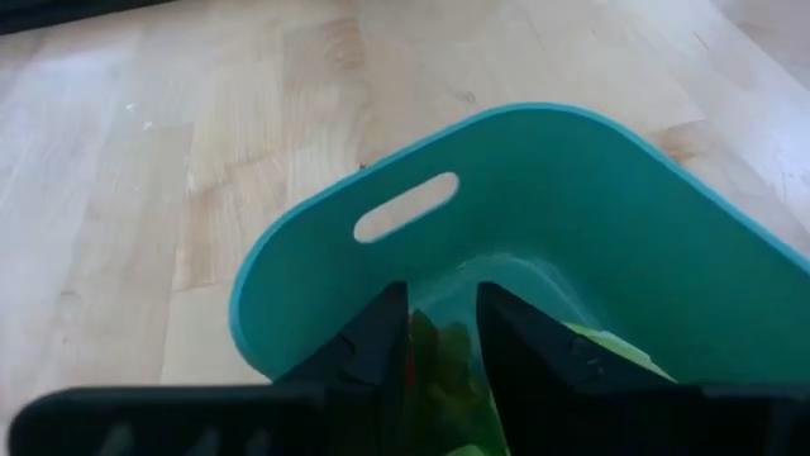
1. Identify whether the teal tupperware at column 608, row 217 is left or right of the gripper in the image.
Right
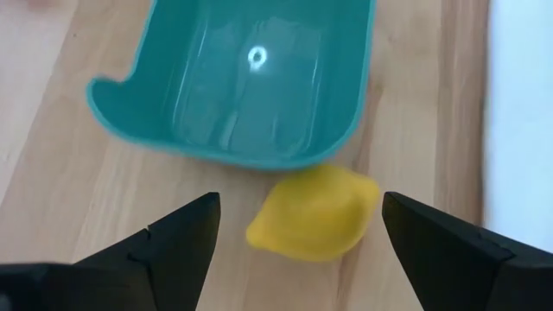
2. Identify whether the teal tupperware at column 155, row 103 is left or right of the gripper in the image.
Left
